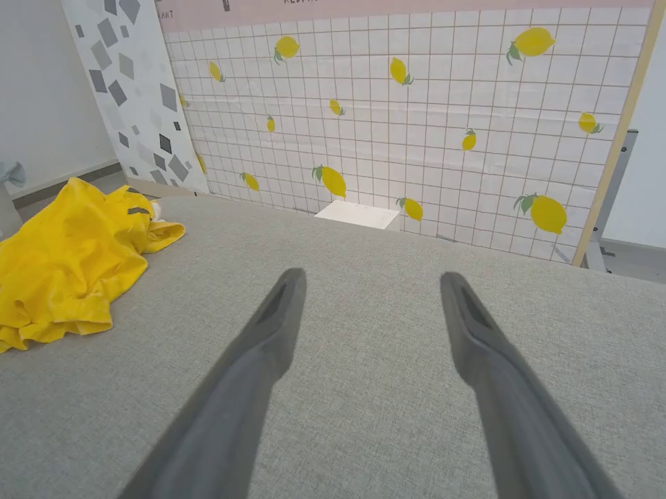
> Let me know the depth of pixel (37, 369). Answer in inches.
about 11.4 in
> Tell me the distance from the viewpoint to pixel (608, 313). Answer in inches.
about 10.9 in
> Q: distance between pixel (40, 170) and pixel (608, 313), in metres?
about 2.262 m
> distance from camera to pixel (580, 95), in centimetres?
about 62.9 cm
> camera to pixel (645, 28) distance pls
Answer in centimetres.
about 53.2 cm
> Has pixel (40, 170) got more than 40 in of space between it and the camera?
yes
